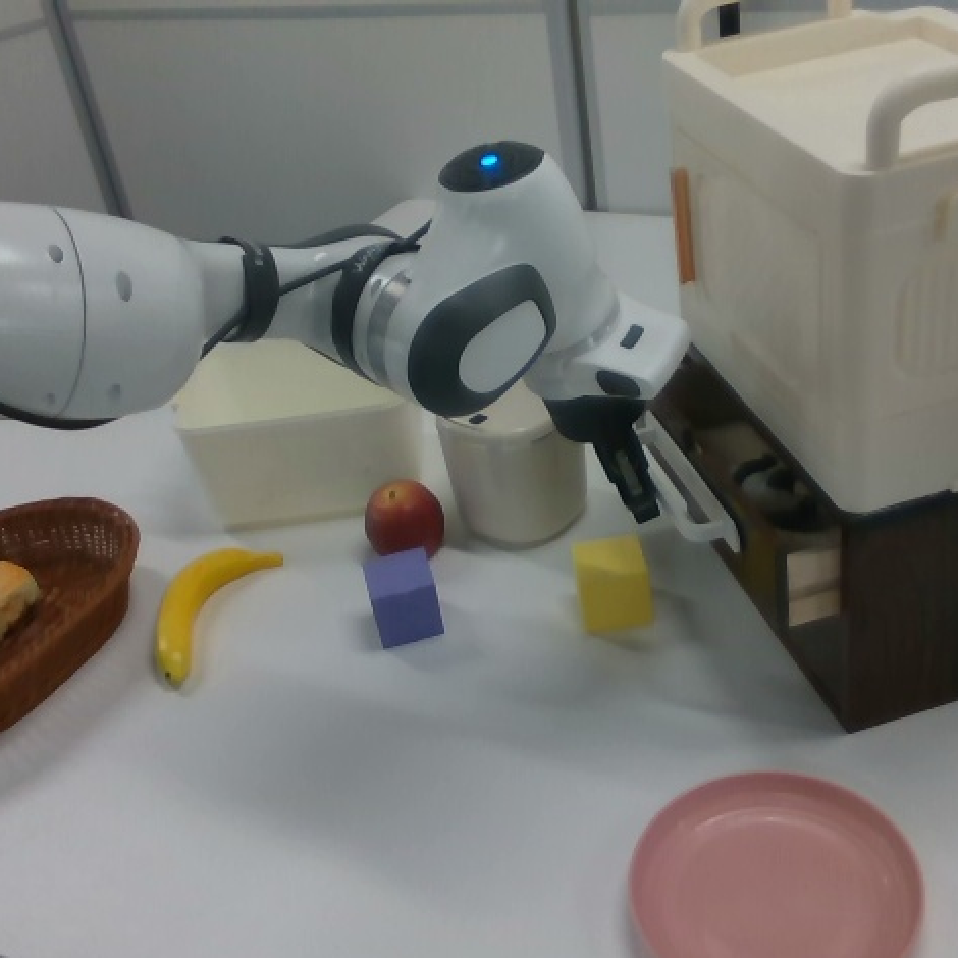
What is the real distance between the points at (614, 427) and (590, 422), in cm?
2.0
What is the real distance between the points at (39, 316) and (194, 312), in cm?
8.4
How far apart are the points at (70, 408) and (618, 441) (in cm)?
42.0
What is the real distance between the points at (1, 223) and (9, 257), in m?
0.02
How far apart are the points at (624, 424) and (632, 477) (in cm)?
4.3
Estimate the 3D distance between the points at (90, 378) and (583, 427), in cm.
39.3
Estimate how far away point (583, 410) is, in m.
0.90
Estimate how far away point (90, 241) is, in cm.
60.6
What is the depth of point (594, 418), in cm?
90.2
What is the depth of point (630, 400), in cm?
90.7
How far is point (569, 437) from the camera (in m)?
0.93
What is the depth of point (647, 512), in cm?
101.2
